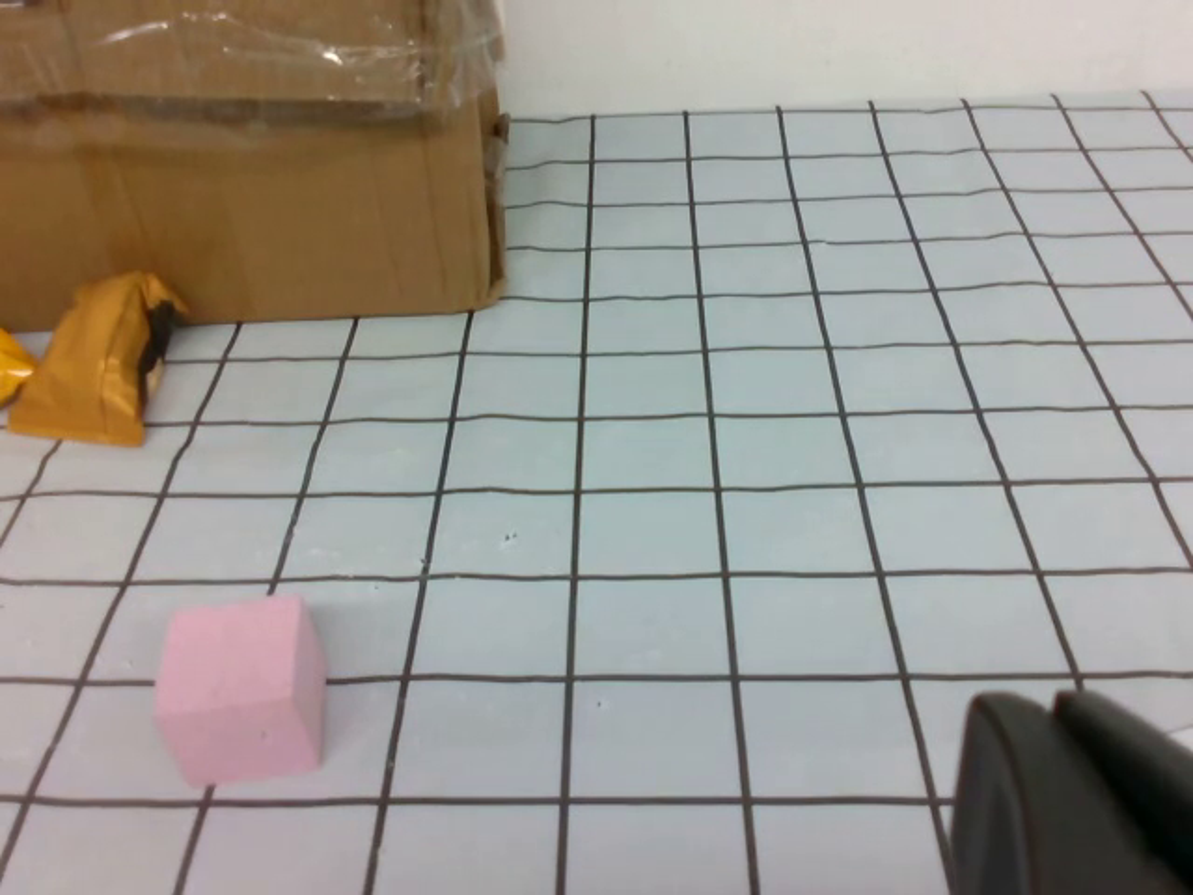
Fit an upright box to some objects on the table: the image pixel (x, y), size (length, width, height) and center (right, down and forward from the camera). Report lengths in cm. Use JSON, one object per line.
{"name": "pink cube", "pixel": [241, 687], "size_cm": [4.0, 3.7, 3.8], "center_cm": [-10.1, 7.3, 33.0]}

